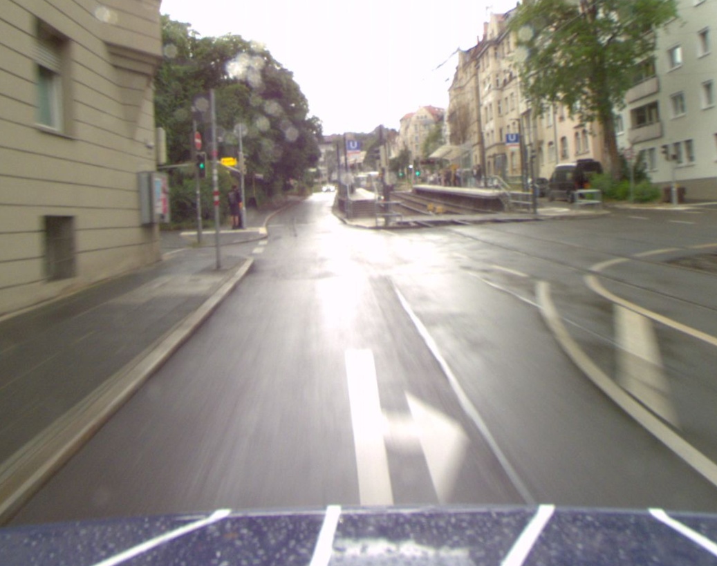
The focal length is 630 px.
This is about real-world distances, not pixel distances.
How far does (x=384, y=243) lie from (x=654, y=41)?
23.1 meters

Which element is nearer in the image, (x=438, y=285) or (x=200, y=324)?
(x=200, y=324)

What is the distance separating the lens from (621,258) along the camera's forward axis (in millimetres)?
12314

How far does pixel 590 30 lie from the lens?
3190 cm

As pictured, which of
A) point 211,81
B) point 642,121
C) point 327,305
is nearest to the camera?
point 327,305

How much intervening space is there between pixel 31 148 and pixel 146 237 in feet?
15.0

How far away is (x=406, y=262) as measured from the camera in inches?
514

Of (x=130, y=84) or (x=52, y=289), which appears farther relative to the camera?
(x=130, y=84)

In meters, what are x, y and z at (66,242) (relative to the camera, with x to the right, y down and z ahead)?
(-4.40, -0.62, 9.26)

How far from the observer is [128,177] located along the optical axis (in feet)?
38.0

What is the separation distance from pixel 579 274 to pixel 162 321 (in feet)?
22.1

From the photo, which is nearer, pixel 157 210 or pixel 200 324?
pixel 200 324

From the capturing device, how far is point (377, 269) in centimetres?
1240

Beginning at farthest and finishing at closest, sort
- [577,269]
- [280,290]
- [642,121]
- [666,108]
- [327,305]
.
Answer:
[642,121], [666,108], [577,269], [280,290], [327,305]

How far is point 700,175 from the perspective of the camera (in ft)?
112

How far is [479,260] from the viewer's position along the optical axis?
13.3 metres

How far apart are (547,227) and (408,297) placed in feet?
41.2

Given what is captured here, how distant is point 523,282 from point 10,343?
7.16 m

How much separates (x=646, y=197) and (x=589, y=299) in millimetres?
28060

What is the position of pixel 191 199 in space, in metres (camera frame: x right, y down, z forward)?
(-7.23, -3.65, 26.46)

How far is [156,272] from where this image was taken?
39.3 ft

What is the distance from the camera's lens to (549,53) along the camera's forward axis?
106 feet

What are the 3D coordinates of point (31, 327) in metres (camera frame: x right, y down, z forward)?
(-3.90, 0.49, 7.47)
